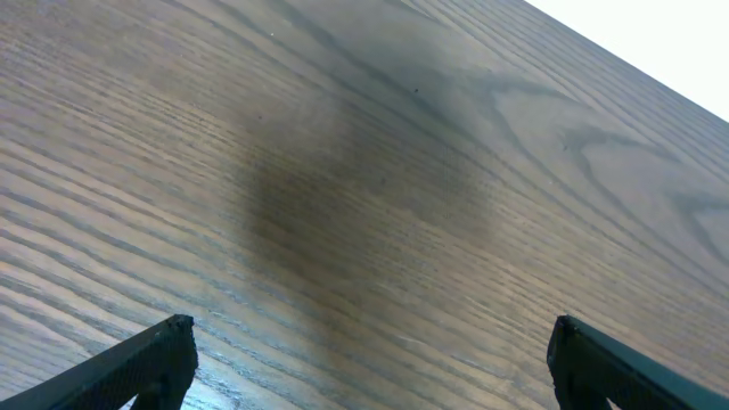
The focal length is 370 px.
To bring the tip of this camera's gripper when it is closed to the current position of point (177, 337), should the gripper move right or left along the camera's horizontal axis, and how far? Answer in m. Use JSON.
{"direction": "left", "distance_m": 0.045}

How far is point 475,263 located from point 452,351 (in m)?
0.057

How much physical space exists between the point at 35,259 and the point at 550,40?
37.6cm

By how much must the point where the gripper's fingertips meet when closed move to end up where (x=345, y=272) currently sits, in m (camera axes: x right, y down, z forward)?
(-0.012, 0.006, 0.127)

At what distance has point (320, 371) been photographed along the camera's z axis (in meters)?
0.208

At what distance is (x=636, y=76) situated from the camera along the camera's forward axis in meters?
0.316

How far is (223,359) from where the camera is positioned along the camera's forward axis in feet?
0.647

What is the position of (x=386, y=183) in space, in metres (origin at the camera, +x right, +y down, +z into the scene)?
(0.012, -0.014, 0.241)

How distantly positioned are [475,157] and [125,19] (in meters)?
0.239

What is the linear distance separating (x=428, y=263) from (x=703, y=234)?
0.796 feet

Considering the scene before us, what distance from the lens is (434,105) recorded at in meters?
0.261

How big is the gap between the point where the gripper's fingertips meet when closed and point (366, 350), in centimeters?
13.1

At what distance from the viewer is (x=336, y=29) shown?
0.255 metres

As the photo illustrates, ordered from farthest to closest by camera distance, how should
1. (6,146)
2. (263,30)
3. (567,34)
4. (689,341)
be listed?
(567,34) > (689,341) > (263,30) > (6,146)

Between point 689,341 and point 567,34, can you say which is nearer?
point 689,341

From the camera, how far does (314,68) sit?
245 mm

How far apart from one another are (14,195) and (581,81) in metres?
0.387

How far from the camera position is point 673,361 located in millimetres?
266

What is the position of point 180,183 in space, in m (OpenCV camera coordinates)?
(-0.107, -0.013, 0.210)

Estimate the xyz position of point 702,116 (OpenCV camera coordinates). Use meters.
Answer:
(0.298, -0.080, 0.325)

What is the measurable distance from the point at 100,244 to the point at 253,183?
85 mm

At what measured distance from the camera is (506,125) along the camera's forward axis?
0.894ft

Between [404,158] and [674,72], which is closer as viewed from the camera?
[404,158]

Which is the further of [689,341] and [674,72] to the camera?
[674,72]

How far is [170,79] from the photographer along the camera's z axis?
22.1 cm

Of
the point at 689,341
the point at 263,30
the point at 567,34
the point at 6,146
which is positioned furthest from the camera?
the point at 567,34

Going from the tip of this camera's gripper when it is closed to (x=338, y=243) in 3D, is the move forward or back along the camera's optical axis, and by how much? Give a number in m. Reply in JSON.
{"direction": "forward", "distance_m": 0.130}
